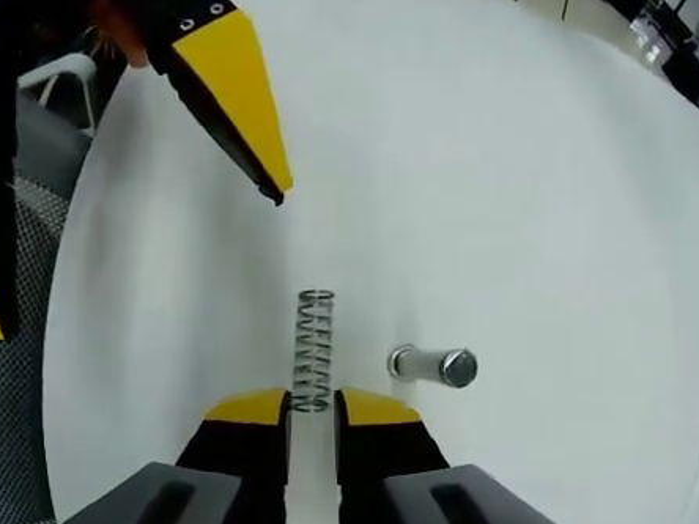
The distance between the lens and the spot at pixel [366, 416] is 8.7 cm.
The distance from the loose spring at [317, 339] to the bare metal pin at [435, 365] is 5.9 cm.
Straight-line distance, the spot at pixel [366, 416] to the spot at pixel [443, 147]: 15.1 cm.
